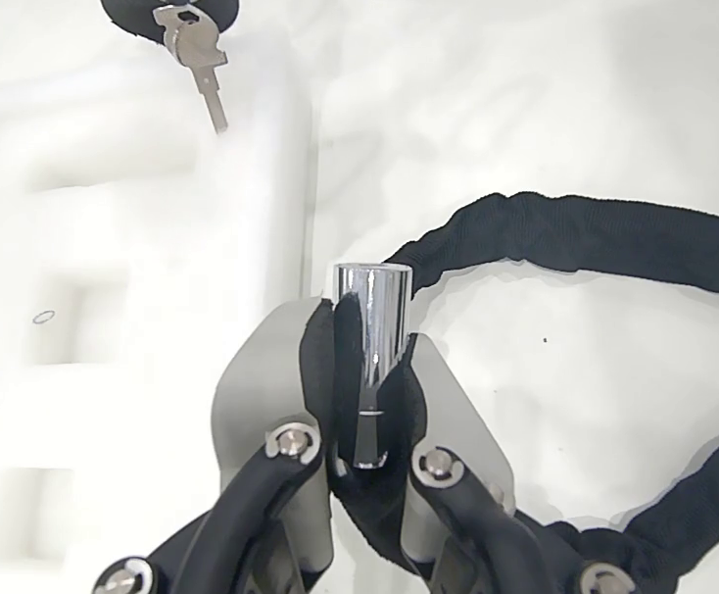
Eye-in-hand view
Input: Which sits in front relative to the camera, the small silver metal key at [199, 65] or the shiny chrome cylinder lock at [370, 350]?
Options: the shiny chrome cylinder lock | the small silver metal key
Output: the shiny chrome cylinder lock
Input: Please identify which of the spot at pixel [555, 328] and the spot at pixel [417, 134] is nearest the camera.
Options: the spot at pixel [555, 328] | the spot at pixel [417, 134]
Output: the spot at pixel [555, 328]
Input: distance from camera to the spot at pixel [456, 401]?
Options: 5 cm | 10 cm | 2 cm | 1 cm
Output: 10 cm
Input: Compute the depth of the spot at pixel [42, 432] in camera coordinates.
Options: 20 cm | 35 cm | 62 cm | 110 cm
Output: 20 cm
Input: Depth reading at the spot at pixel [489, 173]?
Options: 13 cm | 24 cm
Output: 24 cm
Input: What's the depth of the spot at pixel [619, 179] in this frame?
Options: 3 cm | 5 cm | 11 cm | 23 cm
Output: 23 cm
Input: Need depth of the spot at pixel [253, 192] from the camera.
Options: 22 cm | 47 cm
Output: 22 cm
